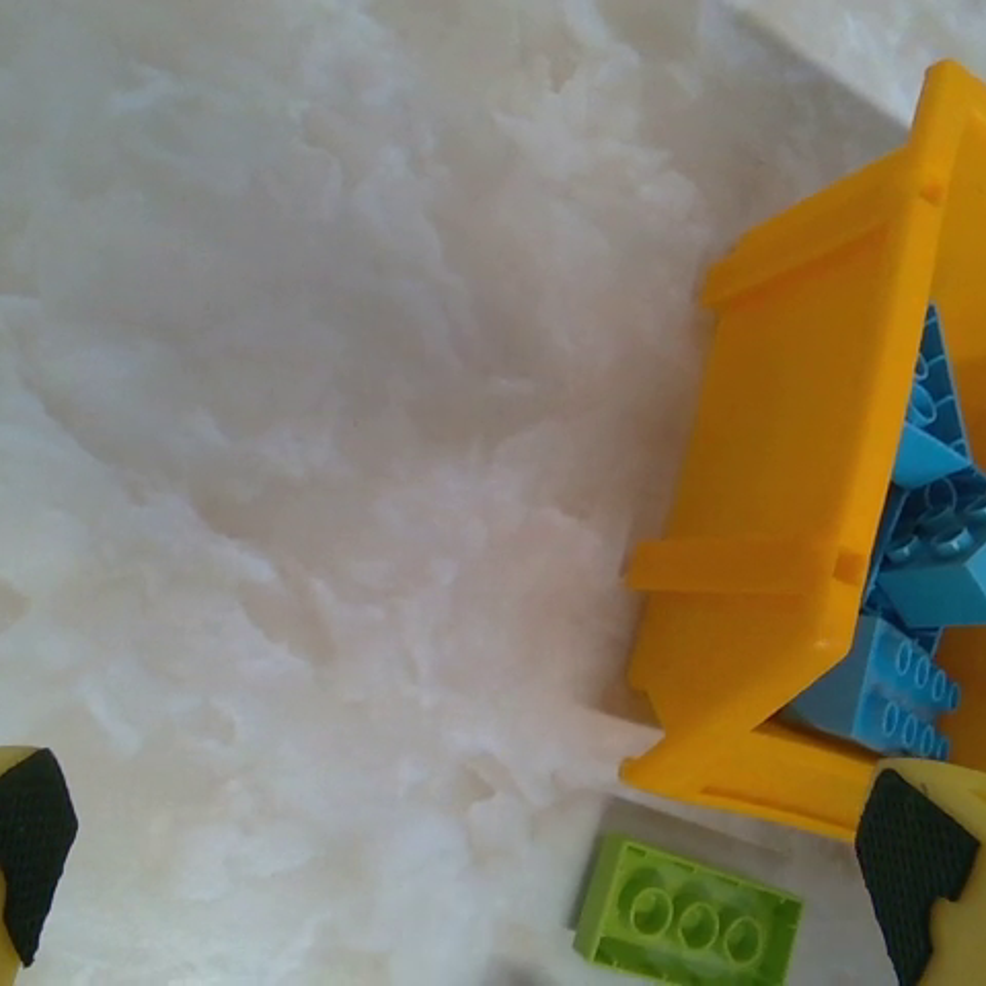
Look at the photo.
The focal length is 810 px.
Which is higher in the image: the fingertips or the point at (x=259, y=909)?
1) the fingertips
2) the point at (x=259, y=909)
1)
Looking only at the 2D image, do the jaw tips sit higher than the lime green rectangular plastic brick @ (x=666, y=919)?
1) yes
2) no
1)
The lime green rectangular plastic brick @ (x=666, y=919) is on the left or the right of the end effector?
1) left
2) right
2)
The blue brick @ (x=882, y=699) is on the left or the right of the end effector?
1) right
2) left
1)
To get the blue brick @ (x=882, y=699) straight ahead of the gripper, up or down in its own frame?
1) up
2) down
2)
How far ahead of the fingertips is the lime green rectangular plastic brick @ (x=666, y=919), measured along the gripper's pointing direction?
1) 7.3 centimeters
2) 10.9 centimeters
1)
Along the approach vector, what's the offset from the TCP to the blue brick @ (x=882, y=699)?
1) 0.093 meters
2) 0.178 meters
1)
